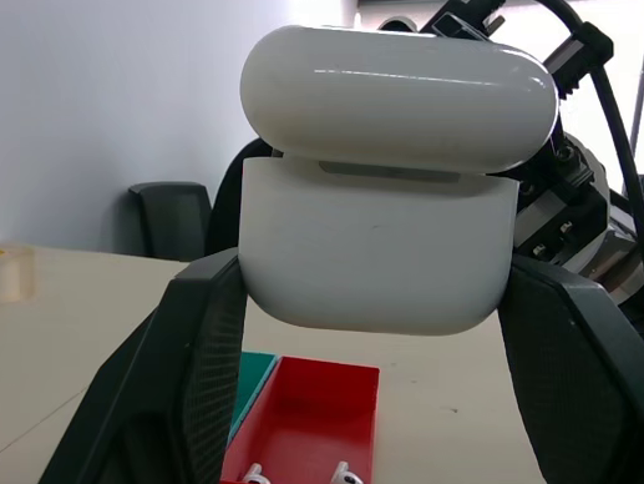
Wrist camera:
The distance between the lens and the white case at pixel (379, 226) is 9 cm.
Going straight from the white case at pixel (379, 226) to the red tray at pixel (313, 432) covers 31 cm.
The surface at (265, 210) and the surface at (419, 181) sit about 3 cm from each other.
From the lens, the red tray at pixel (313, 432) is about 36 cm away.
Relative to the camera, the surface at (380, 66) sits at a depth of 7 cm.
